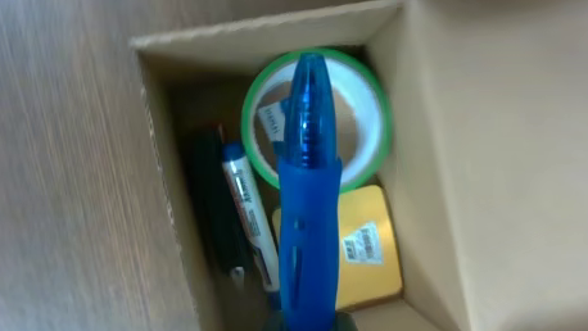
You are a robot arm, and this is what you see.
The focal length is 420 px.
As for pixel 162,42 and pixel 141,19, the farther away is pixel 141,19.
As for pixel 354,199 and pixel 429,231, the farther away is pixel 354,199.
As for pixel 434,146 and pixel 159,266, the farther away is pixel 159,266.
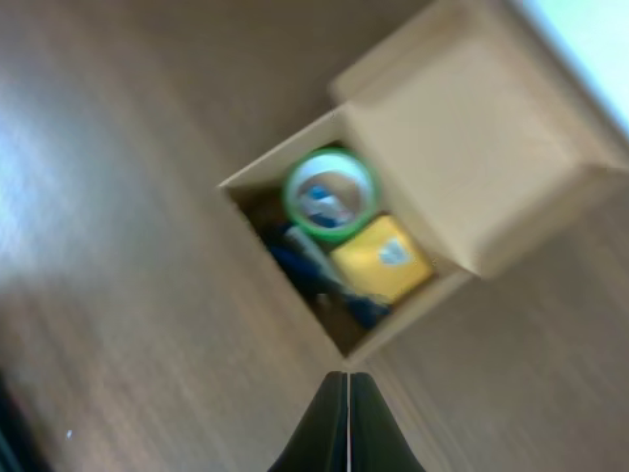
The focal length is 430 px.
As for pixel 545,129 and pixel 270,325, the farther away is pixel 270,325.
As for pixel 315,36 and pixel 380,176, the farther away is pixel 315,36.
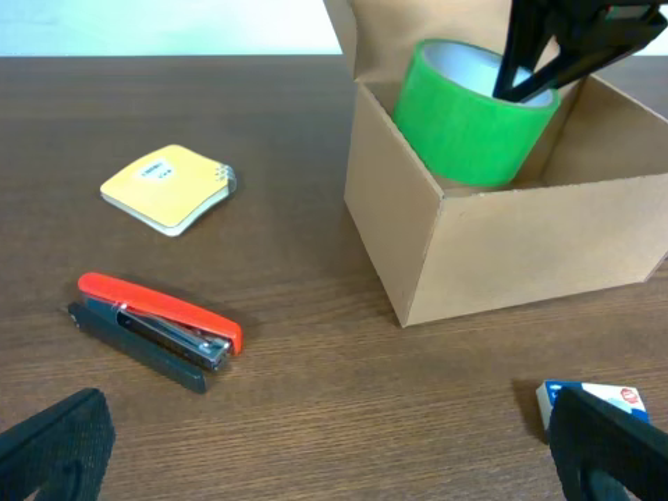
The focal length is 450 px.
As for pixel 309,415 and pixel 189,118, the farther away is pixel 189,118.
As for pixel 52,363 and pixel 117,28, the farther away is pixel 117,28.
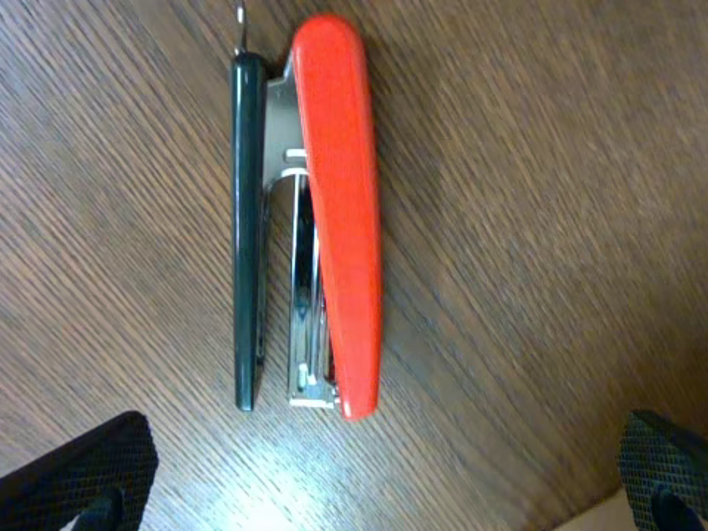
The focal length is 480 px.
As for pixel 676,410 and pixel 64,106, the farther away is pixel 676,410.
